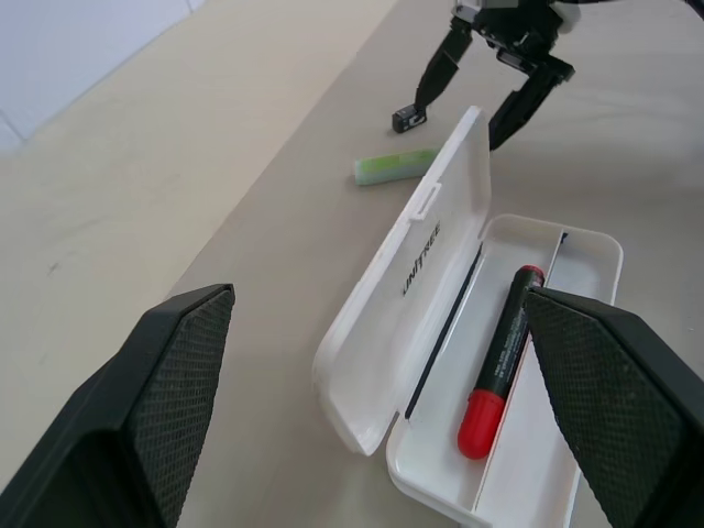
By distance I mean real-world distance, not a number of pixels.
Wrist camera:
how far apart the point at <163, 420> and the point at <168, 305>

2.3 cm.

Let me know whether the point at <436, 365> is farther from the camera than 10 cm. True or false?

True.

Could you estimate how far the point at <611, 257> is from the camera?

28.2 cm.

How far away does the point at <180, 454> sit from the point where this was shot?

7.0 cm.

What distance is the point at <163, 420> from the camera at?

6.4 cm.

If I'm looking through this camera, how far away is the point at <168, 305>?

8.0 cm.

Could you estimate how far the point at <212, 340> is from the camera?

8.7 cm.

